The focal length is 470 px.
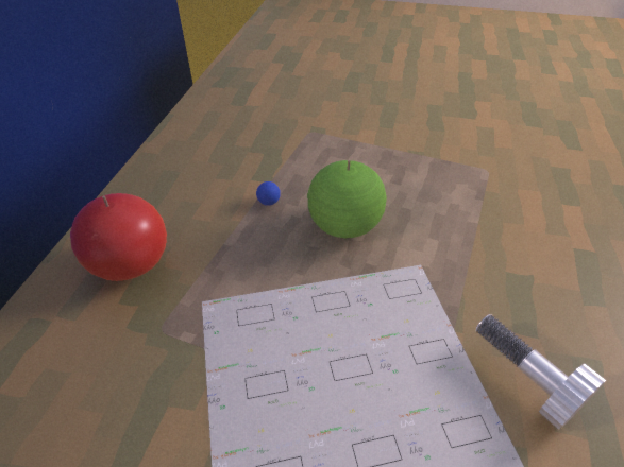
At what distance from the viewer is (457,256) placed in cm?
46.5

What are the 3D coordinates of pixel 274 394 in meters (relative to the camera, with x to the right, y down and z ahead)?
(-0.029, 0.124, 0.360)

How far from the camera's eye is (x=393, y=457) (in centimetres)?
32.5

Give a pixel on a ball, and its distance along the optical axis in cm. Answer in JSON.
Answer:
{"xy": [268, 193], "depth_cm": 50.3}

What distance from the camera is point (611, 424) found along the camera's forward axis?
0.342m

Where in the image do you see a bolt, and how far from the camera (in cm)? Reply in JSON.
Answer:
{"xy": [543, 373], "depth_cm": 33.7}

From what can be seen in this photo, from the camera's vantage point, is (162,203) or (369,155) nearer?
(162,203)

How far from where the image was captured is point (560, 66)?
0.774 metres

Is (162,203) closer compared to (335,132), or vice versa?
(162,203)

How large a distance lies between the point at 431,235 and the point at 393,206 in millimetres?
57

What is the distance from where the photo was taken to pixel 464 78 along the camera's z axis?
0.744m

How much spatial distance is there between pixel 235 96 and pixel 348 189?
347 millimetres

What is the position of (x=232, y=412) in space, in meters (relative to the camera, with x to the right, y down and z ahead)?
(-0.059, 0.134, 0.350)

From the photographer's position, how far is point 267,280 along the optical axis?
44.3 centimetres

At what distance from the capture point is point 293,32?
34.57 inches

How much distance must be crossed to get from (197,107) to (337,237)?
0.328 m

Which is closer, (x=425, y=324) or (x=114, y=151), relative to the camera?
(x=425, y=324)

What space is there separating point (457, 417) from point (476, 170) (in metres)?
0.321

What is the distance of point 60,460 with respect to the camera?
32.7cm
